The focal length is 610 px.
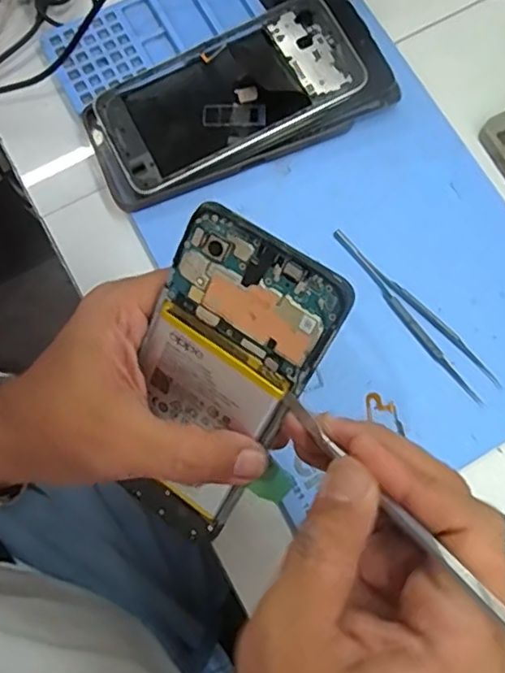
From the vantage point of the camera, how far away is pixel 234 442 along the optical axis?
26.2 cm

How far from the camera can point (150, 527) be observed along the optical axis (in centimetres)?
52.1

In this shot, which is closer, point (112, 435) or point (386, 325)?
point (112, 435)

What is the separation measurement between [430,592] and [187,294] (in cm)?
13.9

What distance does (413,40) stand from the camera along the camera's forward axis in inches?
16.74

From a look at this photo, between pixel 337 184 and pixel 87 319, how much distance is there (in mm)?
205

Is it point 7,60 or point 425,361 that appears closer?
point 425,361

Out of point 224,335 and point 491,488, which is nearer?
point 224,335

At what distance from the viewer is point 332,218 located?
1.297ft

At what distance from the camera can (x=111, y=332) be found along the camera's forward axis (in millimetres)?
262

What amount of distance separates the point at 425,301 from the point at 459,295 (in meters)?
0.02

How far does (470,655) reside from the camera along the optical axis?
0.623ft

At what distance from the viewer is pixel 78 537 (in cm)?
51.4

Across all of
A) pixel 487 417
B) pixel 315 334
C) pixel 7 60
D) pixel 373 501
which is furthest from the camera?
pixel 7 60

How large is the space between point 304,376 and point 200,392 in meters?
0.05

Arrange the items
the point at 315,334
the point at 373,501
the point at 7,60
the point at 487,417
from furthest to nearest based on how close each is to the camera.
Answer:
the point at 7,60
the point at 487,417
the point at 315,334
the point at 373,501

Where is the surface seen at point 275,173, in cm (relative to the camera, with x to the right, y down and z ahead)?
(1.5, -10.7, 39.2)

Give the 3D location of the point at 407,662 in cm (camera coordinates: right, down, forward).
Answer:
(4.7, 9.7, 19.3)

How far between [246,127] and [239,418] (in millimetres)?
202

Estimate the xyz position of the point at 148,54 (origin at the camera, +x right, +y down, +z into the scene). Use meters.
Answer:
(-0.072, -0.197, 0.410)

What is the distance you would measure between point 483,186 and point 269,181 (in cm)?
14.1

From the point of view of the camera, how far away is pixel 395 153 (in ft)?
1.31

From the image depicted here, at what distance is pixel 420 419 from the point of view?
0.36 meters
